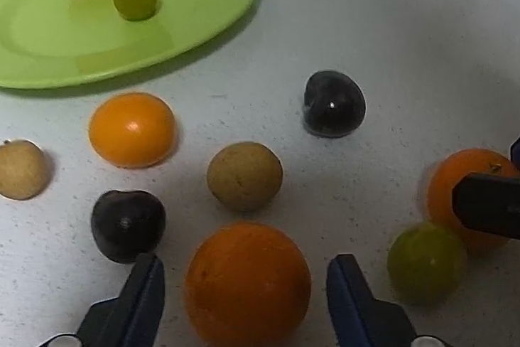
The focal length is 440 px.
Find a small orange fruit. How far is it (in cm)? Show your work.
Pixel: (129, 128)
Edge pixels: (88, 130), (175, 130)
Span in the image = 175 - 88 = 87 px
Actual span ≈ 3.6 cm
Depth = focal length · actual span / span in the image = 440 · 3.6 / 87 = 18.2 cm
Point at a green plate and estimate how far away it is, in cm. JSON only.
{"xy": [23, 31], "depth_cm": 25.5}
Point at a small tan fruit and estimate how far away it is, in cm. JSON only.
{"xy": [15, 166], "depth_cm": 16.0}
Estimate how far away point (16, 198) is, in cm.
16.5
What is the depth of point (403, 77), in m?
0.226
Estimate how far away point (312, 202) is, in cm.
17.3
